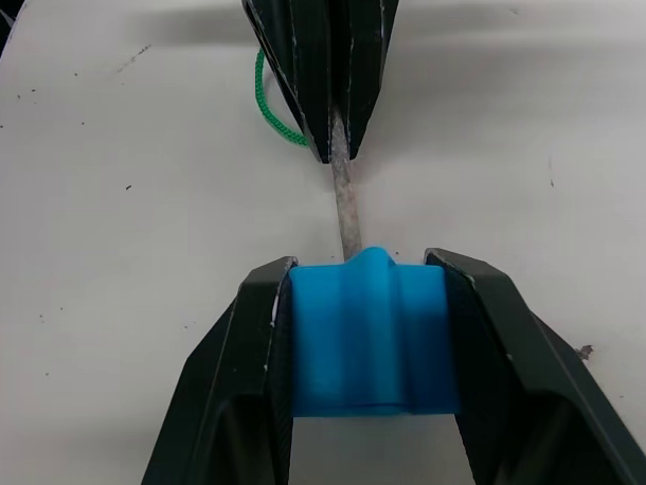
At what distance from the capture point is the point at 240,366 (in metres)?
0.061

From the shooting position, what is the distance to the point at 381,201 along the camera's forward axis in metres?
0.108

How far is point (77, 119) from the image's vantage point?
124mm

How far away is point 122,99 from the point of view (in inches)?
4.98

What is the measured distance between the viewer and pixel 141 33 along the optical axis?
13.8 centimetres

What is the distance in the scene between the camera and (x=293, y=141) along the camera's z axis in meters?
0.117

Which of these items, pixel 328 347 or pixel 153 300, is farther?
pixel 153 300

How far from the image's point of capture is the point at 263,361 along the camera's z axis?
6.1 centimetres

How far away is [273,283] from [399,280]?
0.024 meters

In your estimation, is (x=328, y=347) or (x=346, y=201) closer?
(x=328, y=347)

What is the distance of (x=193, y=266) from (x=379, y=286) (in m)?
0.051

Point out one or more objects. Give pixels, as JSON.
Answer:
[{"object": "green lace", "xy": [267, 113]}]

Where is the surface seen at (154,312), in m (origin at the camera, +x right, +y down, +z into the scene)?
(-0.041, 0.017, 0.100)

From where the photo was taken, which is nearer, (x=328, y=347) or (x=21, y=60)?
(x=328, y=347)

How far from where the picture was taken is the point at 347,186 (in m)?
0.107

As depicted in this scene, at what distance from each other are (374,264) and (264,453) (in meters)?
0.038

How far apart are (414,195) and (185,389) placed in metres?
0.074

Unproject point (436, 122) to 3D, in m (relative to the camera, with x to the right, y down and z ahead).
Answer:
(0.032, -0.034, 0.116)
